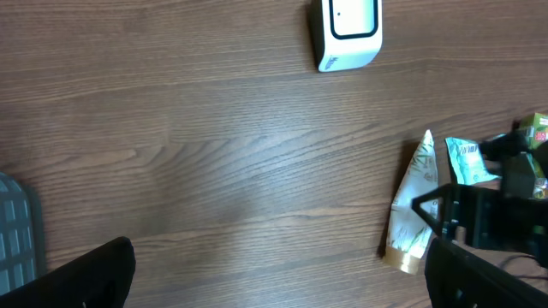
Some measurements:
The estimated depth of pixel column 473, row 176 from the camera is 464mm.
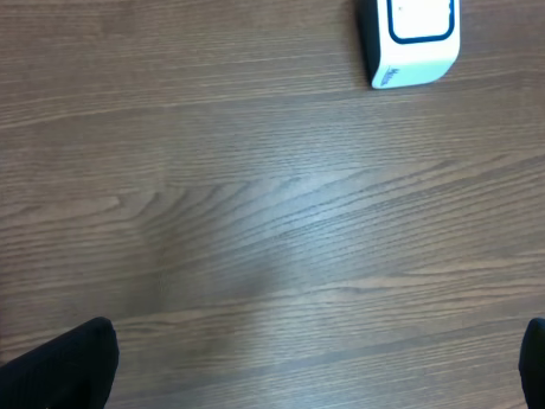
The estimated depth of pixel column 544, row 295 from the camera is 423mm.
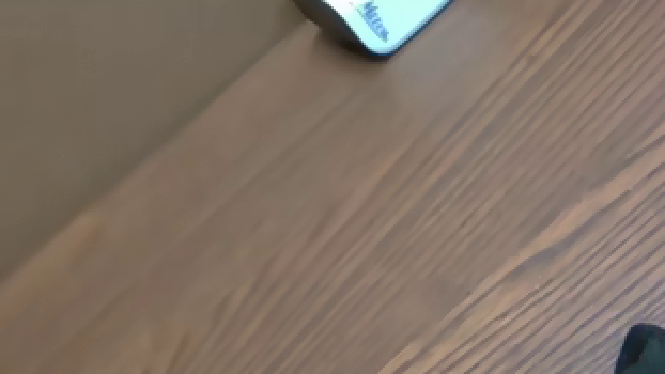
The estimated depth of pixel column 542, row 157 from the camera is 351mm.
